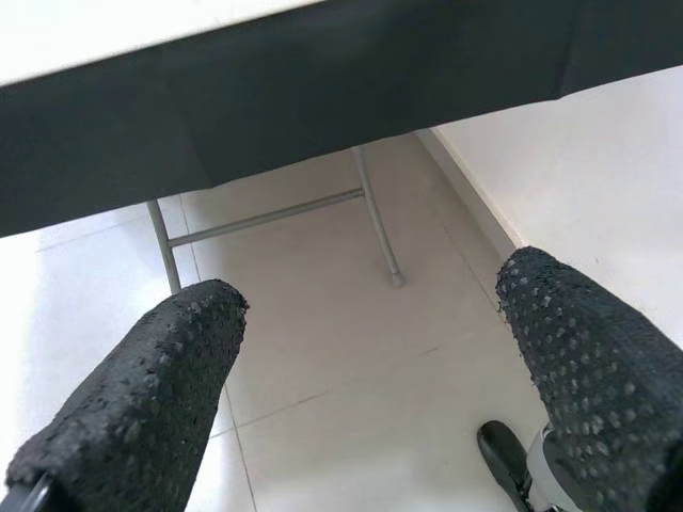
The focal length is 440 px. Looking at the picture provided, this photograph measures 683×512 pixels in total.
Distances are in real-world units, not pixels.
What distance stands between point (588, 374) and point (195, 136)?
30.7cm

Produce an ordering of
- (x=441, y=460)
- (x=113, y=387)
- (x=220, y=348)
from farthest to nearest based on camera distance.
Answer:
(x=441, y=460)
(x=220, y=348)
(x=113, y=387)

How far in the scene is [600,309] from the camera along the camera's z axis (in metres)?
0.072

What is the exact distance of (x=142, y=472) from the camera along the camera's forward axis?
0.195ft

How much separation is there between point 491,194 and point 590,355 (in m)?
0.960

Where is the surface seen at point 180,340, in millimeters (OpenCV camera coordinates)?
(-29, 15, 72)

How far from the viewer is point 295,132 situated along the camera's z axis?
1.093 ft

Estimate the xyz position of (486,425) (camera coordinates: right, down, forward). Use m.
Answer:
(0.256, 0.332, 0.802)

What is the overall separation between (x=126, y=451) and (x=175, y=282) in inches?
37.26

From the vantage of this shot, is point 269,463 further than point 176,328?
Yes

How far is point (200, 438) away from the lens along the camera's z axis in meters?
0.076

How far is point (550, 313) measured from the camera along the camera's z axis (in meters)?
0.079

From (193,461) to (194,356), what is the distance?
0.060ft

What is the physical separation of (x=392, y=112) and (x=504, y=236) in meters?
0.674

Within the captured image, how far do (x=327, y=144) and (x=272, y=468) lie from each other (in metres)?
0.694

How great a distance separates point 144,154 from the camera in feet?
1.045

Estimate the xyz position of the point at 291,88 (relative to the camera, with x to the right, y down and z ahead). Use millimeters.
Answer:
(-41, -112, 296)

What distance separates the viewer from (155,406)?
0.062 metres

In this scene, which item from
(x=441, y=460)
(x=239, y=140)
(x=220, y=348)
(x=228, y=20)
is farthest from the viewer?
(x=441, y=460)

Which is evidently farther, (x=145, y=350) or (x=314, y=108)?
(x=314, y=108)

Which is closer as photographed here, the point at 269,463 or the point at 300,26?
the point at 300,26

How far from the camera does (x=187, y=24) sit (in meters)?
0.242

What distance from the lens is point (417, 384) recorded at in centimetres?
87.4
